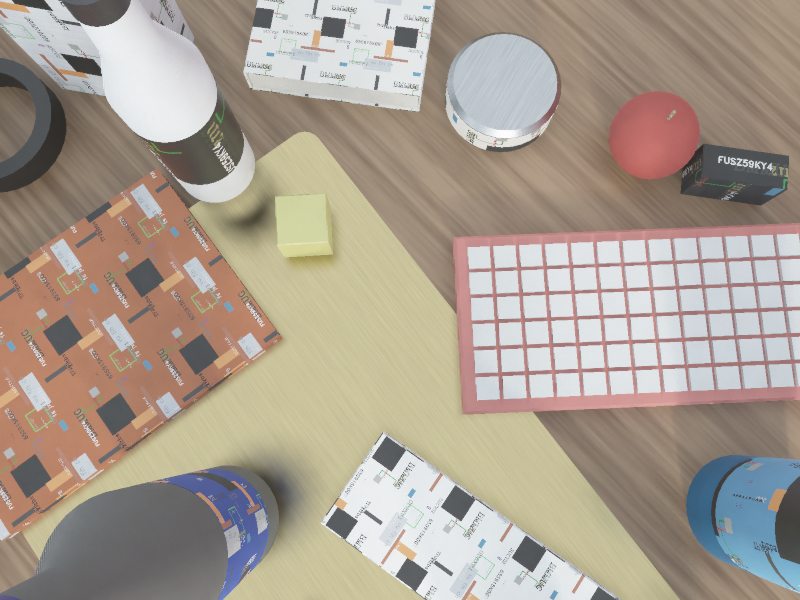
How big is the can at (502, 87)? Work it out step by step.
Real size ≈ 8.8 cm
Edge pixels: (474, 145), (527, 38)
Apparent size = sqrt((527 - 474)^2 + (145 - 38)^2) = 119 px
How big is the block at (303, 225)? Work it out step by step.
Real size ≈ 4.4 cm
Edge pixels: (301, 195), (305, 255)
Apparent size = sqrt((305 - 301)^2 + (255 - 195)^2) = 60 px
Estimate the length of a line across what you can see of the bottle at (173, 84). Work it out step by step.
Real size ≈ 5.7 cm
Edge pixels: (118, 114), (207, 66)
Apparent size = sqrt((207 - 118)^2 + (114 - 66)^2) = 101 px
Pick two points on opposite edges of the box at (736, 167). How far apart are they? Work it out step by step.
Real size ≈ 4.0 cm
Edge pixels: (732, 200), (739, 149)
Apparent size = sqrt((739 - 732)^2 + (200 - 149)^2) = 51 px
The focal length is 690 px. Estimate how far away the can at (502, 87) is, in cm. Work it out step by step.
Distance = focal length * real size / apparent size = 690 * 8.8 / 119 = 51.0 cm
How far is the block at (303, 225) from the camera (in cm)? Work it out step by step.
Distance = focal length * real size / apparent size = 690 * 4.4 / 60 = 50.6 cm
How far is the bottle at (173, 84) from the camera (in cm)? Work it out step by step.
Distance = focal length * real size / apparent size = 690 * 5.7 / 101 = 38.9 cm
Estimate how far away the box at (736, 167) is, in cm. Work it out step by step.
Distance = focal length * real size / apparent size = 690 * 4.0 / 51 = 54.1 cm
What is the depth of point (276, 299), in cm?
51.8
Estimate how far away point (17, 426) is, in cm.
48.8
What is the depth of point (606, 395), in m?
0.49
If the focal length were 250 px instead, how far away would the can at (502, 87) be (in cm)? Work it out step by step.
Distance = focal length * real size / apparent size = 250 * 8.8 / 119 = 18.5 cm
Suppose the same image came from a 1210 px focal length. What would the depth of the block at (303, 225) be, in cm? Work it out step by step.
Distance = focal length * real size / apparent size = 1210 * 4.4 / 60 = 88.7 cm
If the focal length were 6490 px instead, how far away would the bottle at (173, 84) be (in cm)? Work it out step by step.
Distance = focal length * real size / apparent size = 6490 * 5.7 / 101 = 366.3 cm
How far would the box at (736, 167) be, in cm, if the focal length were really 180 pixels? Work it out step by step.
Distance = focal length * real size / apparent size = 180 * 4.0 / 51 = 14.1 cm
